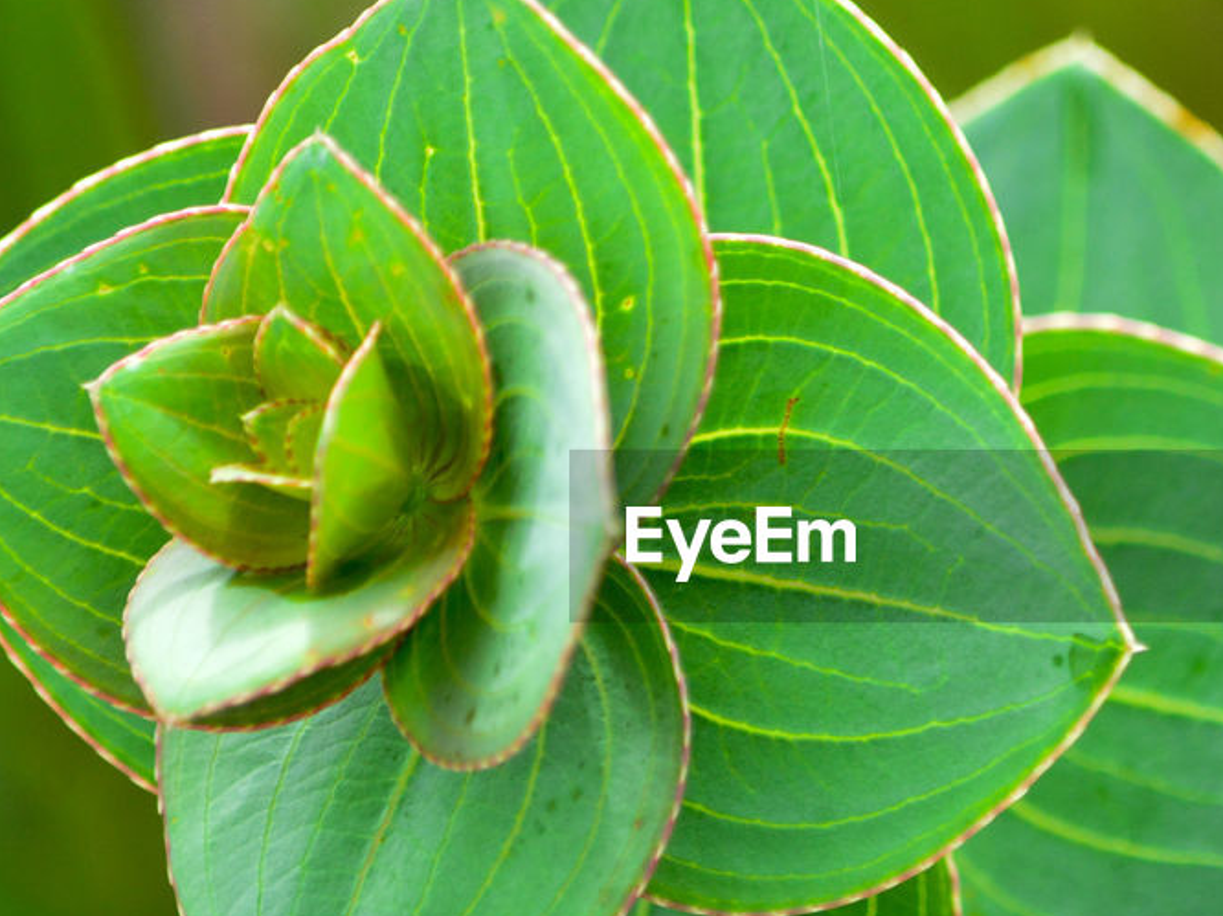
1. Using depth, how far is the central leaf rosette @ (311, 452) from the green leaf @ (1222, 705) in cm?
5.6 cm
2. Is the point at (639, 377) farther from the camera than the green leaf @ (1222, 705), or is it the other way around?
The green leaf @ (1222, 705)
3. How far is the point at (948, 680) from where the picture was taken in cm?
14.4 cm
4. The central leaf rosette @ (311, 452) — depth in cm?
15.0 cm
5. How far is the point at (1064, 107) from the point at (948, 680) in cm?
6.2 cm
